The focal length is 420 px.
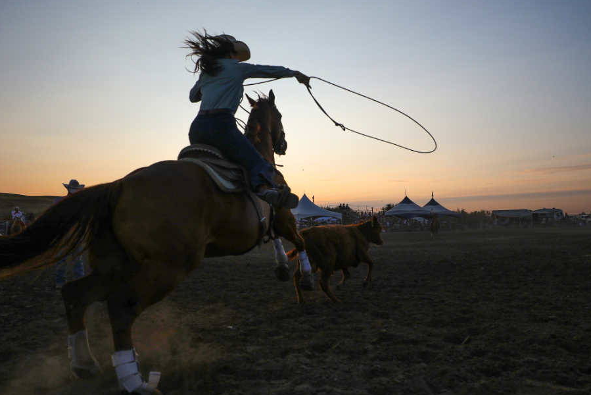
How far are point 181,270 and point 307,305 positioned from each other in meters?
3.59

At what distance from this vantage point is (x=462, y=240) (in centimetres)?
2511

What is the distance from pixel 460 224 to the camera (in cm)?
6768

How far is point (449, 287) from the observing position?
747cm

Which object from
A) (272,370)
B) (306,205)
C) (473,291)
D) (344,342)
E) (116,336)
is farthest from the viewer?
(306,205)

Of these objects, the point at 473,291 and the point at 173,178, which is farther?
the point at 473,291

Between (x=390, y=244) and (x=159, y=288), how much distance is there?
21991 millimetres

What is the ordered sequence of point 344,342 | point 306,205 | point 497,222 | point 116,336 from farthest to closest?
point 497,222 → point 306,205 → point 344,342 → point 116,336

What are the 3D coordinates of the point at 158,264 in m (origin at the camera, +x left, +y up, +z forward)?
(0.92, -0.45, 2.94)

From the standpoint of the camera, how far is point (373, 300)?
255 inches

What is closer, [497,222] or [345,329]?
[345,329]

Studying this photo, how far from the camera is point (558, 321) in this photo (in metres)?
4.68

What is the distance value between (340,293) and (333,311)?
1.35 m

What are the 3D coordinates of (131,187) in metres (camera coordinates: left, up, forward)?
(1.15, 0.07, 3.08)

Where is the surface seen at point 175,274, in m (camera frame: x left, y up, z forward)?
(0.81, -0.53, 2.96)

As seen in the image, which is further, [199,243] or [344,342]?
[344,342]

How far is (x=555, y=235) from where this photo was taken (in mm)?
28621

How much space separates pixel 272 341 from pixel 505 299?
3.80 m

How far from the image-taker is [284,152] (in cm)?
498

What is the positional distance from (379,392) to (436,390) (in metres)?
0.41

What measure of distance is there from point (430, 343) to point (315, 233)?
9.85 feet

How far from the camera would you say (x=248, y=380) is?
3.21 m

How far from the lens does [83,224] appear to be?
3050 mm
